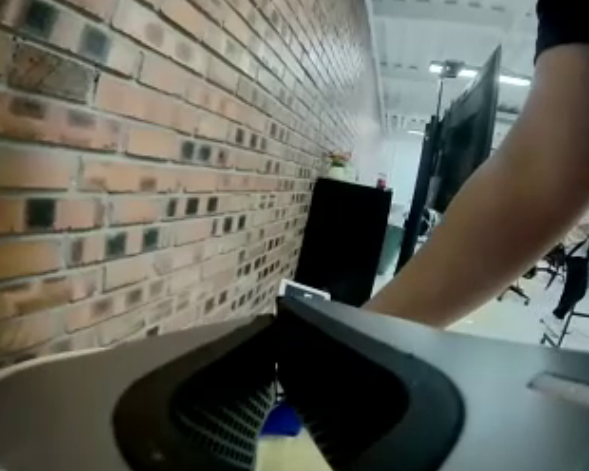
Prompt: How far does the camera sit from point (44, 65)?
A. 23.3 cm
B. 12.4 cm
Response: A

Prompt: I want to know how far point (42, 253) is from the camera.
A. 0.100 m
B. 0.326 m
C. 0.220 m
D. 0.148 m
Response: B

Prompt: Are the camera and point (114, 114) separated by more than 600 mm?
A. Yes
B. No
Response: B

